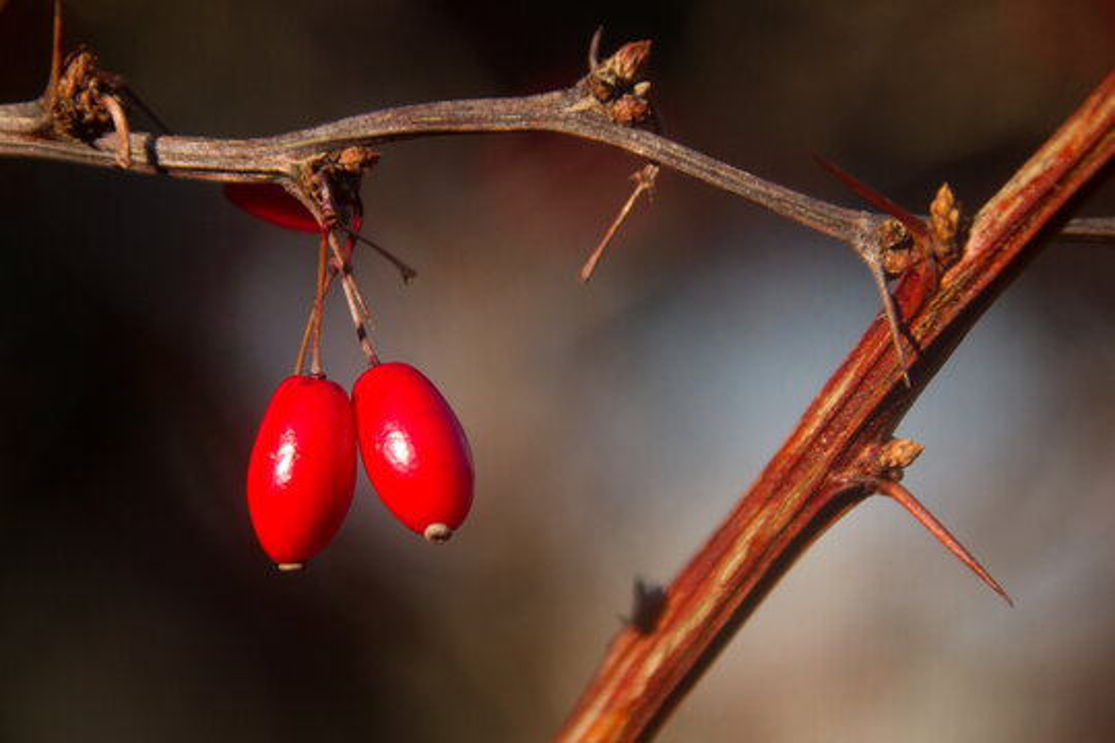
The camera is separated from the pair of red berries at (x=329, y=457) by 0.061 metres.
The distance from the dried bud at (x=81, y=98) to the small twig at (x=354, y=302) is 0.018 metres.
The red berry at (x=302, y=469) and the sharp thorn at (x=938, y=531) sit about 0.029 metres from each other.
